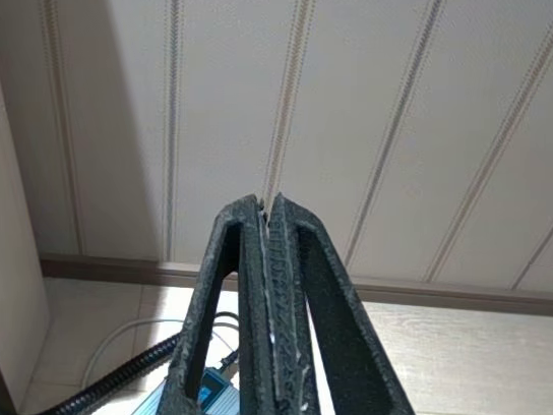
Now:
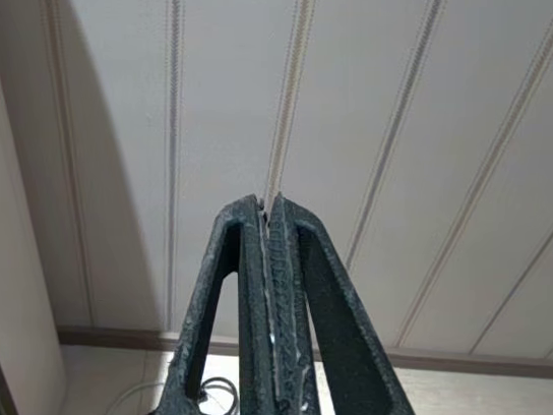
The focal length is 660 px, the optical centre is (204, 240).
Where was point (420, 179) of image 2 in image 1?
[475, 49]
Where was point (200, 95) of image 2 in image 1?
out of view
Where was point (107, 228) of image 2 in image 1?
[97, 125]
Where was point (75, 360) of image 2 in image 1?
[61, 294]
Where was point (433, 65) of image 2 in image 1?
out of view
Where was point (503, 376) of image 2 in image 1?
[549, 317]
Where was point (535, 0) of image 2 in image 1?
out of view
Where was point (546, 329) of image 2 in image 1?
out of view
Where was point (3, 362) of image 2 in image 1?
out of view
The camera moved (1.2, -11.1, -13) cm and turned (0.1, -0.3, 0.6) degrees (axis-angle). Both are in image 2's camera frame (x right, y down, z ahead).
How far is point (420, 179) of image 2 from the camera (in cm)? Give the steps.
In image 1: (475, 49)
Lens distortion: small
Without the rotation = (475, 49) rotated by (-0.1, 0.3, -0.6) degrees = (477, 47)
Shift in y = 47 − 179 = -132 px
Pixels from centre = 47 − 240 = -193 px
Depth = (focal length × move down − pixels from centre × move ahead) / shift = (660 × (-11.1) − (-193) × (-13)) / (-132) = (-7326 − 2509) / (-132) = -9835 / (-132) = 74.5 cm
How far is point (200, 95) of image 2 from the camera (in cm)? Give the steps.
In image 1: out of view, so can't triangulate
Estimated depth ≈ 69.4 cm
